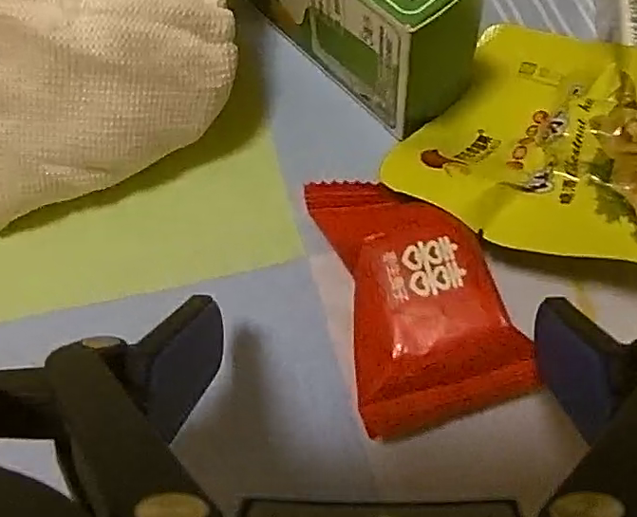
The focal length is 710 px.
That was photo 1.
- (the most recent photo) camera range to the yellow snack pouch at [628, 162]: 6.9 inches
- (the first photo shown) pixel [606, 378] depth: 4.1 inches
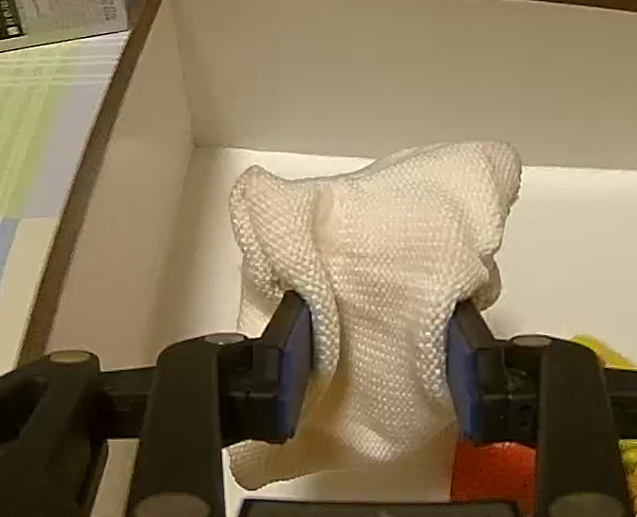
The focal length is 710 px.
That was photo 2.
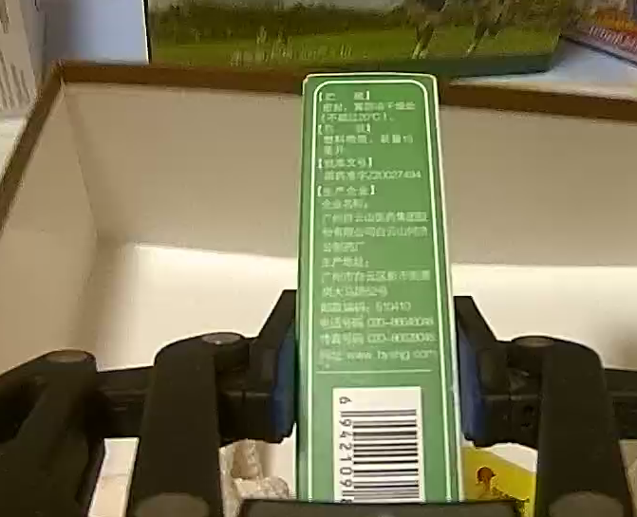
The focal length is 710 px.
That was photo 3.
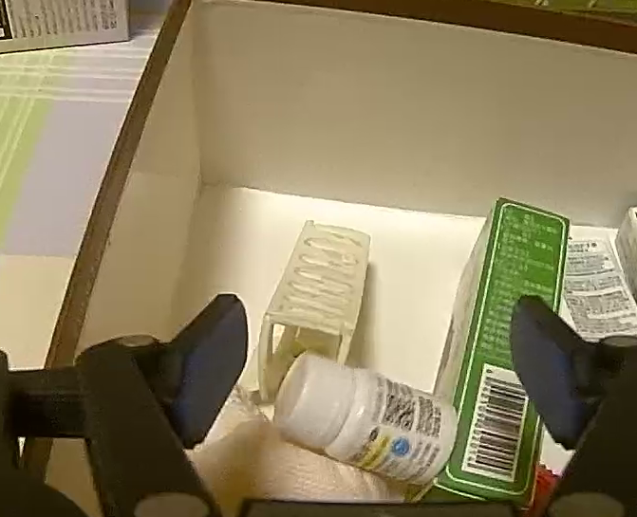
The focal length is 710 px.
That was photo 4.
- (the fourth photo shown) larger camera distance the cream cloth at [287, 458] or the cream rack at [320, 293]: the cream rack
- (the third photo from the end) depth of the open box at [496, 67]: 12.0 inches
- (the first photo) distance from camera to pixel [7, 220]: 7.8 inches
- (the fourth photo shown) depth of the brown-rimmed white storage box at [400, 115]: 10.8 inches
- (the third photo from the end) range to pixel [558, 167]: 14.1 inches
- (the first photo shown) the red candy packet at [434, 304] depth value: 6.7 inches
